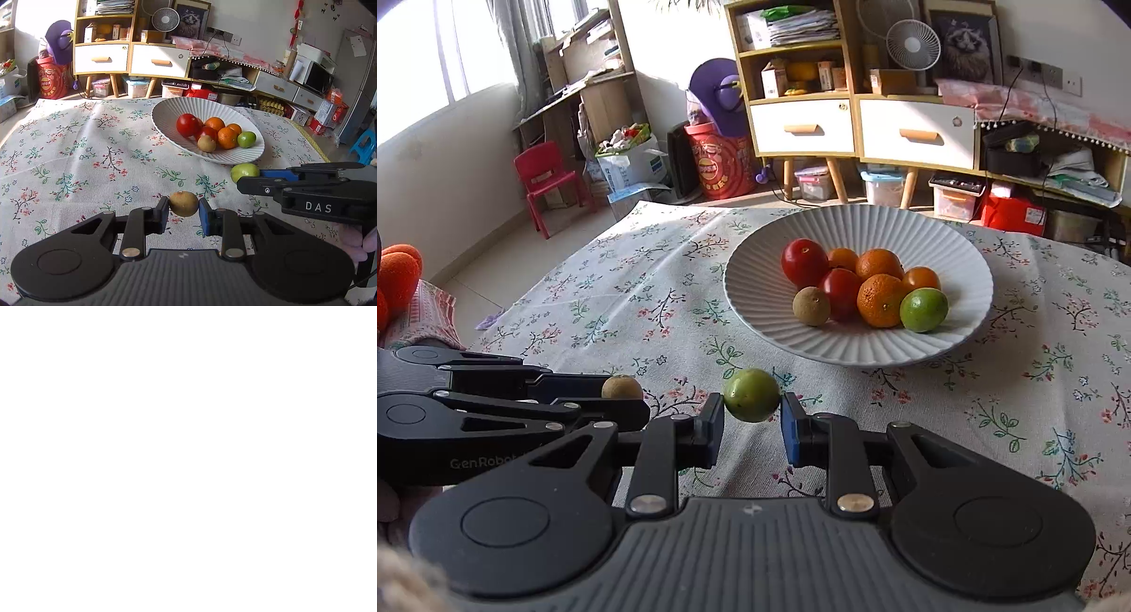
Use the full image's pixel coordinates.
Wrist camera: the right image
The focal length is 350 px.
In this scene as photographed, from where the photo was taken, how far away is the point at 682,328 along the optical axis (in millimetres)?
286

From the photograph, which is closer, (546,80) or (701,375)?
(701,375)

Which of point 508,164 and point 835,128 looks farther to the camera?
point 508,164

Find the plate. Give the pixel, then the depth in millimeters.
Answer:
(975, 264), 228 millimeters

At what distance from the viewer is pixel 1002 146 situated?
2.348ft

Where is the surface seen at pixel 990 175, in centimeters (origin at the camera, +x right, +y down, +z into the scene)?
(71.0, -42.9, 79.9)

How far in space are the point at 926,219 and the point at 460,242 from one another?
247.6cm

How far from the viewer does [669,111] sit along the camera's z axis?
4.894 feet

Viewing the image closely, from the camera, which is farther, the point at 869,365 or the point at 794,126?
the point at 794,126

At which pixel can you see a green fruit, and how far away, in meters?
(751, 394), 0.135 meters

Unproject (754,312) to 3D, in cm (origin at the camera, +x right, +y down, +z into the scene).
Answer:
(0.2, -0.5, 23.5)

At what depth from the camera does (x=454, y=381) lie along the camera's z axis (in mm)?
125

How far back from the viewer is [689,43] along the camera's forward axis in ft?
3.857

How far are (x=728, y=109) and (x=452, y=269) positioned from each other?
1938 mm

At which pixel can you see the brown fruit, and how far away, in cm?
(621, 387), 17.1 cm

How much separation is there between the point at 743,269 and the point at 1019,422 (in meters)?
0.227

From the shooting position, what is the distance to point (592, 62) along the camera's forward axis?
4.878 feet

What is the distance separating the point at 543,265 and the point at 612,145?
0.629 m

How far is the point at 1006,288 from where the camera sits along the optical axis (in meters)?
0.246

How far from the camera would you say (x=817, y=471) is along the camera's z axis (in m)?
0.173
